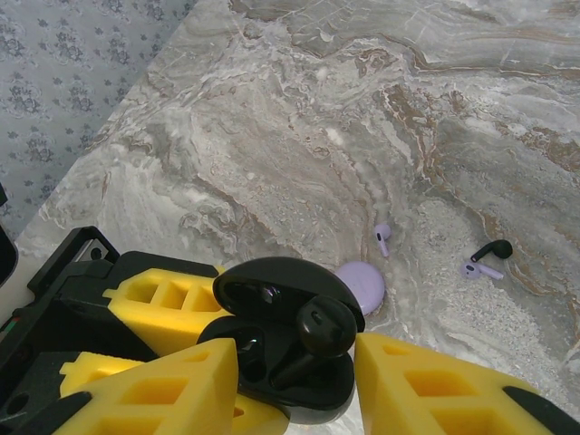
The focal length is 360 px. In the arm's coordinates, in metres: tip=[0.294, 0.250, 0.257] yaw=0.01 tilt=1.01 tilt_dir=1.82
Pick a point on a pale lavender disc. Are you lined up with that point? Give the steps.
Pale lavender disc: pixel (367, 285)
Going straight down, the gripper lands at: (301, 353)
Gap right in the picture: about -0.013 m (measured parallel to the ground, though from here the point appears right of the landing spot)
Gap up in the picture: about 0.085 m
Picture right, in the arm's axes = (cos(yaw), sin(yaw)) = (cos(0.01), sin(0.01)) = (1.000, 0.010)
Picture up, in the arm's axes = (-sin(yaw), cos(yaw)) = (-0.010, 1.000)
Move = gap right * picture right + gap up * picture up = -0.013 * (1.000, 0.010) + 0.085 * (-0.010, 1.000) = (-0.014, 0.085) m
Target = tip + move = (0.294, 0.250) + (-0.014, 0.085) = (0.280, 0.335) m
Length of the move = sqrt((-0.014)^2 + 0.085^2) = 0.086 m
Lined up (within 0.02 m)? 0.086 >= 0.02, so no
